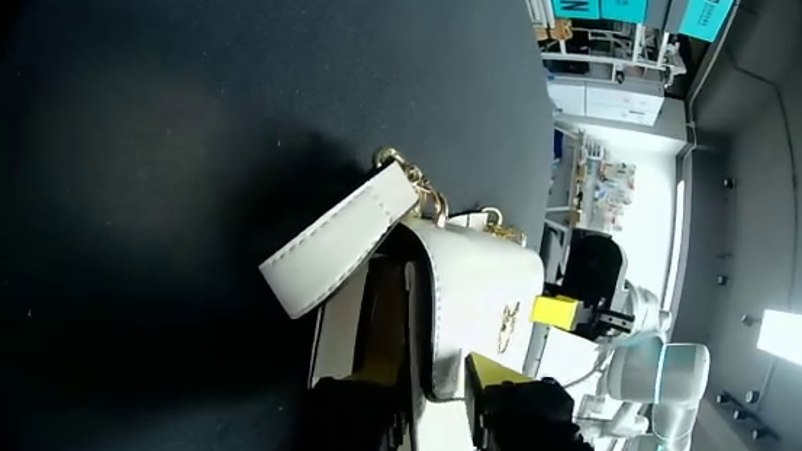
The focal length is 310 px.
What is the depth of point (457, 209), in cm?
22.8
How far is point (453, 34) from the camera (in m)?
0.175
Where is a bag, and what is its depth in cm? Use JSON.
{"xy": [473, 295], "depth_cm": 13.0}
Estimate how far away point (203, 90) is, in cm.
5.8
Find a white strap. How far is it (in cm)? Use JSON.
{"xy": [337, 241], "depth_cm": 8.3}
